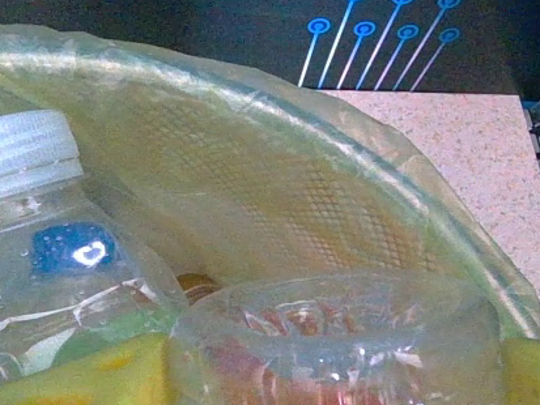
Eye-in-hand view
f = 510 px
Question: Need the closer of pixel (196, 144) and pixel (111, 337) to the camera. Tell me briefly.
Answer: Of pixel (111, 337) and pixel (196, 144), the one nearer the lens is pixel (111, 337).

Question: distance from pixel (66, 393) to pixel (196, 144), in millimeters? Tell me briefly.
Answer: Pixel (196, 144) lies at a distance from pixel (66, 393) of about 84 mm.

Question: Distance from camera to pixel (66, 393): does it exceed 200 mm?
Answer: No.

